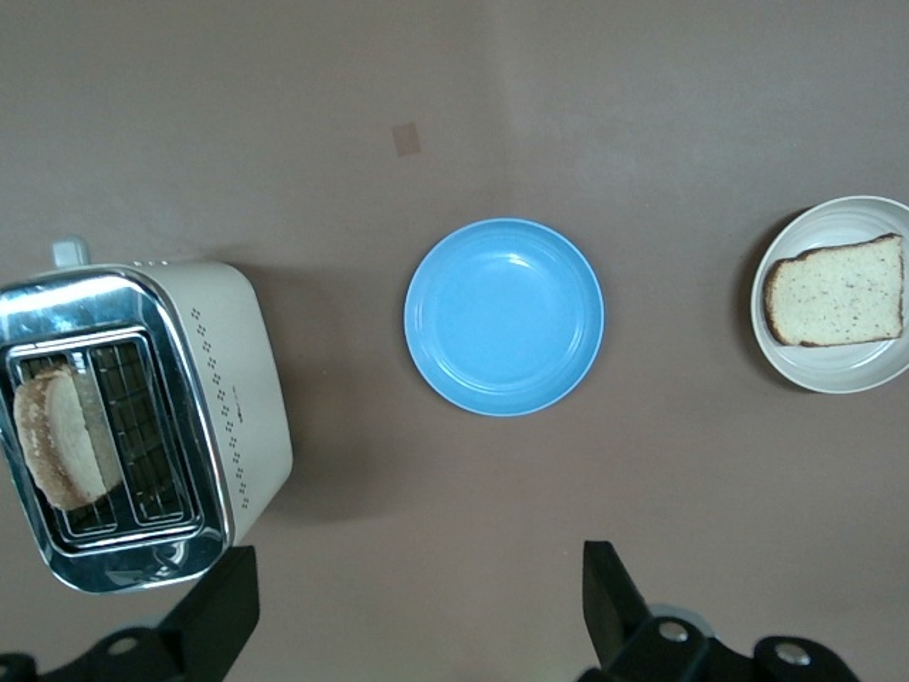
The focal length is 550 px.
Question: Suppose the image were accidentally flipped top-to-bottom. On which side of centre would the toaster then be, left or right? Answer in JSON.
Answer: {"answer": "left"}

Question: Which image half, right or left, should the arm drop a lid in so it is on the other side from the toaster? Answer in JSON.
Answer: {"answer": "right"}

